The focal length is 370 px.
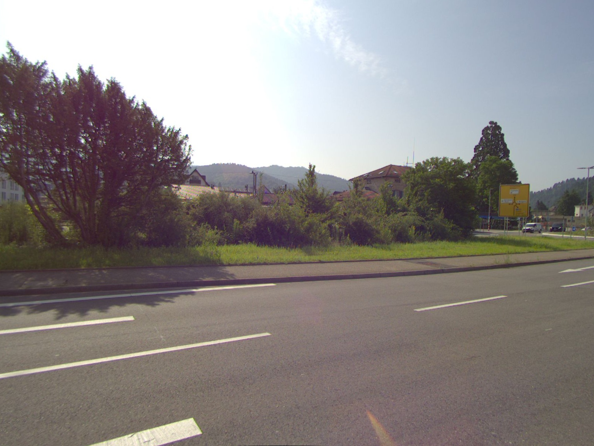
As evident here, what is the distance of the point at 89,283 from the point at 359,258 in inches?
355

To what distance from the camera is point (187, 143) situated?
12883 millimetres

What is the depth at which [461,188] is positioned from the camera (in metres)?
30.8

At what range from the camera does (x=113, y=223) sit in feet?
45.7

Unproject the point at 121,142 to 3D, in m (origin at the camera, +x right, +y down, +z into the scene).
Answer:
(-5.81, -2.57, 11.91)

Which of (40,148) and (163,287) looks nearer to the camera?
(163,287)

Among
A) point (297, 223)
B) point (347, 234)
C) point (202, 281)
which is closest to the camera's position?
point (202, 281)

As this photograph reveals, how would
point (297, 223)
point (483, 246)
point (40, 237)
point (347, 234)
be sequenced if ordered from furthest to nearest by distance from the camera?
point (483, 246) → point (347, 234) → point (297, 223) → point (40, 237)

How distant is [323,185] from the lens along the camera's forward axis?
2053cm

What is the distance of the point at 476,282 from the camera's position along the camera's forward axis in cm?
1002

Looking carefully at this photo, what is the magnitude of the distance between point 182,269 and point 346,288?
432cm

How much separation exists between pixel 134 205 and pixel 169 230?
148 centimetres

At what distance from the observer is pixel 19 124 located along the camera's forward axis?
10.1 metres

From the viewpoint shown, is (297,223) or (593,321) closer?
(593,321)

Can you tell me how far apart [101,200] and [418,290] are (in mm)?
10469

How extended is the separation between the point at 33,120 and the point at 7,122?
1979 millimetres

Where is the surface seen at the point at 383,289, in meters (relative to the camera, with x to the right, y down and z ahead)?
(2.00, 1.48, 8.52)

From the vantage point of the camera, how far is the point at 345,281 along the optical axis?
9.70m

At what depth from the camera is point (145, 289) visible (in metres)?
7.89

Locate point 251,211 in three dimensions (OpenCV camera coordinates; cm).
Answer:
(-202, -49, 1625)

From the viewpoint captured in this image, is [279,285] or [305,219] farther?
[305,219]

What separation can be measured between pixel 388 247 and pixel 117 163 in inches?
465

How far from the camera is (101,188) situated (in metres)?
12.2
